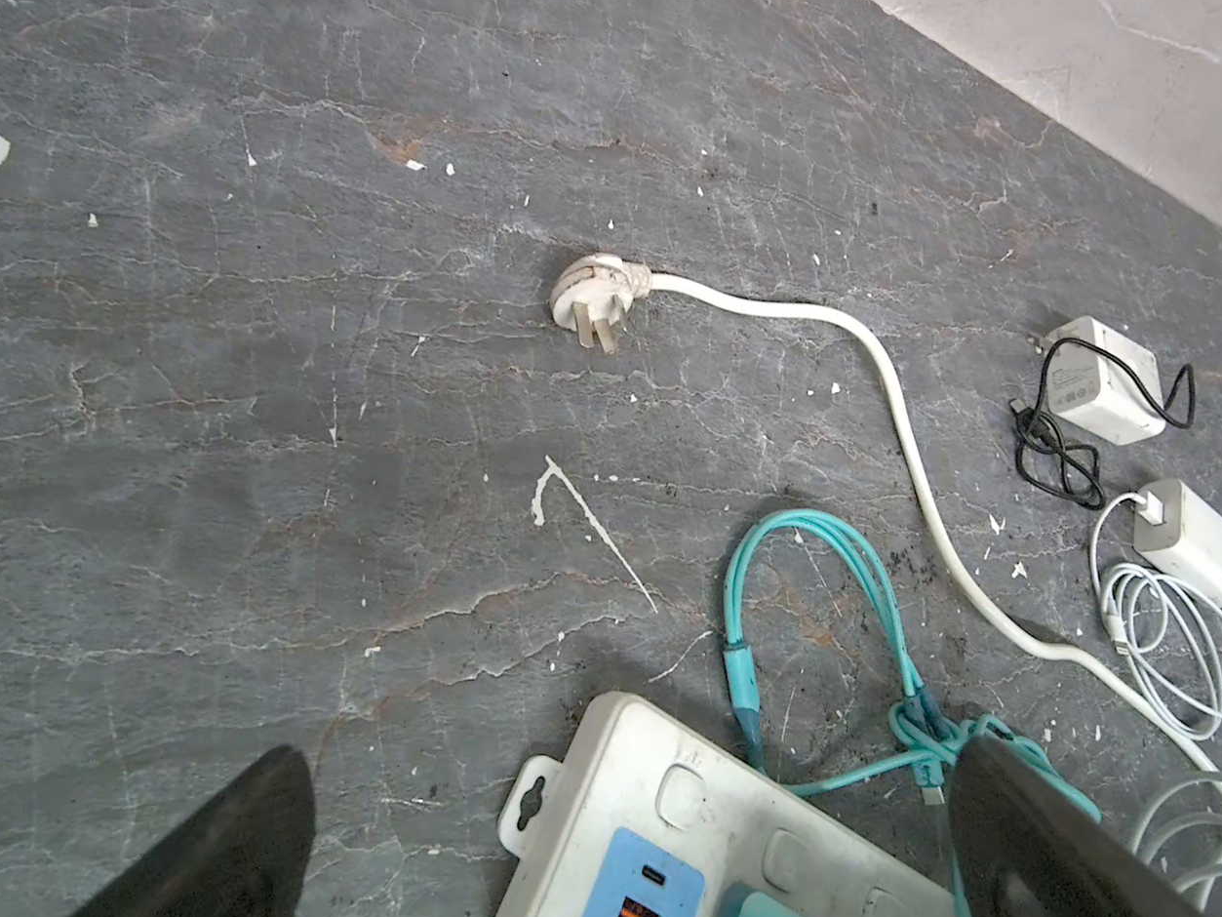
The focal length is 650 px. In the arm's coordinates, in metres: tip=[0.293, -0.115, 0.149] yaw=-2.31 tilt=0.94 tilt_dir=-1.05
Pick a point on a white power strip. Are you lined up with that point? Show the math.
White power strip: pixel (650, 810)
Going straight down, the gripper lands at: (458, 757)
Offset right in the picture ≈ 0.054 m
Offset up in the picture ≈ -0.013 m
Picture right, in the arm's axes = (cos(yaw), sin(yaw)) = (cos(-2.31), sin(-2.31)) = (-0.674, -0.739)
Picture up, in the arm's axes = (-sin(yaw), cos(yaw)) = (0.739, -0.674)
Move = offset right * picture right + offset up * picture up = 0.054 * (-0.674, -0.739) + (-0.013) * (0.739, -0.674) = (-0.046, -0.031) m
New position = tip + move = (0.293, -0.115) + (-0.046, -0.031) = (0.247, -0.146) m
Length of the move = sqrt((-0.046)^2 + (-0.031)^2) = 0.055 m
Lined up (within 0.02 m)? 0.055 >= 0.02, so no
